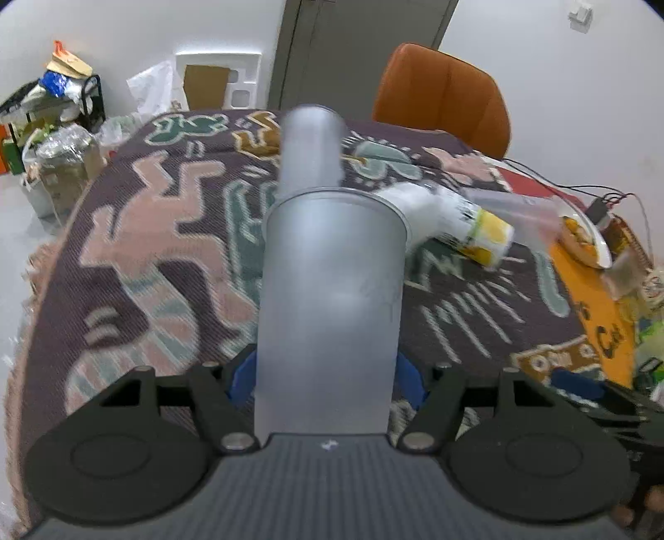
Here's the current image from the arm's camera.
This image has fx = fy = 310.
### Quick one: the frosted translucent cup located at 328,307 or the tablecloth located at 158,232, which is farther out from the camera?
tablecloth

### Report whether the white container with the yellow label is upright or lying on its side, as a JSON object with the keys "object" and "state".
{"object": "white container with yellow label", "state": "lying on its side"}

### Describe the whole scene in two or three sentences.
A black gripper with blue parts is at the bottom of the view, with a frosted translucent cup between its jaws. Beyond it is a table covered with a dark cloth patterned with pink, green and brown figures, holding another frosted cup, a white and yellow container and various items at the right edge. An orange-brown chair, a grey door and white walls are in the background.

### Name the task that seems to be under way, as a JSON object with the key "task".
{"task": "handling frosted translucent cups on a table with a gripper"}

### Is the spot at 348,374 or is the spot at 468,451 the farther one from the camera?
spot at 348,374

